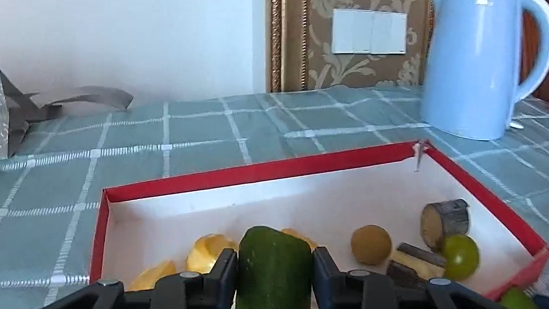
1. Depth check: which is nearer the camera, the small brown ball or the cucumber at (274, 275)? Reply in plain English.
It's the cucumber.
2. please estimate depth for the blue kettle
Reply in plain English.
471 mm, roughly.
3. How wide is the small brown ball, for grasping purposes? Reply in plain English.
Maybe 30 mm.
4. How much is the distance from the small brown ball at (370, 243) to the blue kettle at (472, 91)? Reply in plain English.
345 mm or so.
